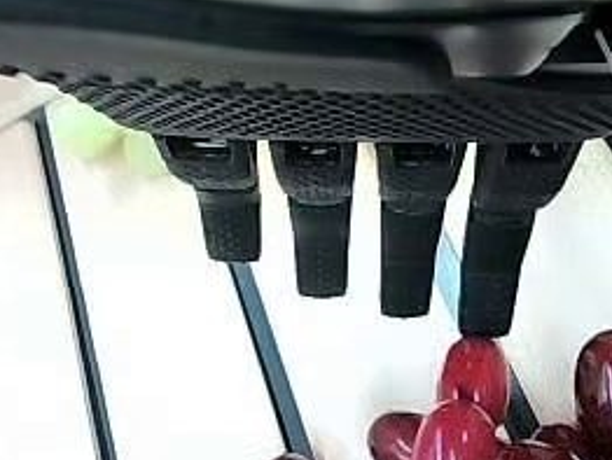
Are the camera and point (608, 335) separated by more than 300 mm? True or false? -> False.
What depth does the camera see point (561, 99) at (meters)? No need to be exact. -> Close to 0.08 m.
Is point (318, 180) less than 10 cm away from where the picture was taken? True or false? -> False.
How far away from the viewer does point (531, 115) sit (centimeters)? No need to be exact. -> Point (531, 115) sits about 8 cm away.
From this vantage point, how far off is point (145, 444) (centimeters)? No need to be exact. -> 25 cm from the camera.
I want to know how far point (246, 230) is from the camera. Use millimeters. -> 148 mm or so.
